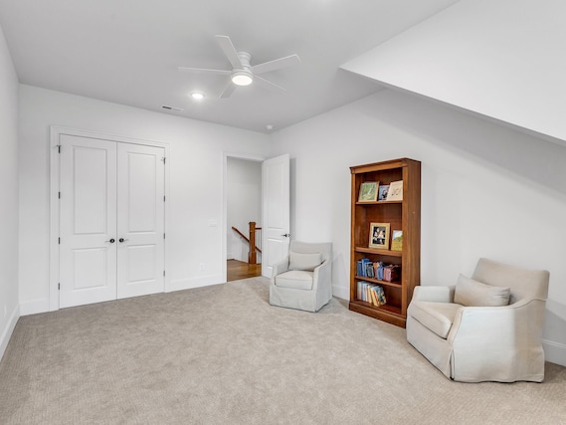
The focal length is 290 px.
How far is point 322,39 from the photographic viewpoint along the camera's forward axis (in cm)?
258

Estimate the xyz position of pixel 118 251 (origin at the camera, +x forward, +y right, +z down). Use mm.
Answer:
(3965, -2283, 538)

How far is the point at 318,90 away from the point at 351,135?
2.69 ft

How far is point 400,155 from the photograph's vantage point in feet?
11.6

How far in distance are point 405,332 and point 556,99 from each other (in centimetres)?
224

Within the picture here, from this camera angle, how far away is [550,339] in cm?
249

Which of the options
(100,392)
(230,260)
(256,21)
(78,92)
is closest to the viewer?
(100,392)

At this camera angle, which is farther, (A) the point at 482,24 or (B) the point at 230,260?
(B) the point at 230,260

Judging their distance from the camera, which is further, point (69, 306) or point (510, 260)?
point (69, 306)

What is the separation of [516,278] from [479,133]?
135 centimetres

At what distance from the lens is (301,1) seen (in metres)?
2.13

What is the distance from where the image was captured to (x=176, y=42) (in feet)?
8.50

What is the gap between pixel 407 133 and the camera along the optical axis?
3.45 meters

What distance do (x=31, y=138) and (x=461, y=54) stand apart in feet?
14.9

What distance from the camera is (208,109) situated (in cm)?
424

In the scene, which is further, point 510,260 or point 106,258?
point 106,258

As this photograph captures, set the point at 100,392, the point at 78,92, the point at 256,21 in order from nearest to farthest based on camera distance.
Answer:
the point at 100,392
the point at 256,21
the point at 78,92

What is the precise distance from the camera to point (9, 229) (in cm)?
275

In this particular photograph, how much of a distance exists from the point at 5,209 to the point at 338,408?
10.5 ft

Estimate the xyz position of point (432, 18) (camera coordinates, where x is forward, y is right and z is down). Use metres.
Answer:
(2.37, 1.18, -1.54)

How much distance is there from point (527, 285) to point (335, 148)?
273 centimetres

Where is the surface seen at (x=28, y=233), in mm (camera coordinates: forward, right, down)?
(3367, -3045, 249)

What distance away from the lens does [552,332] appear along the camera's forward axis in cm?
248
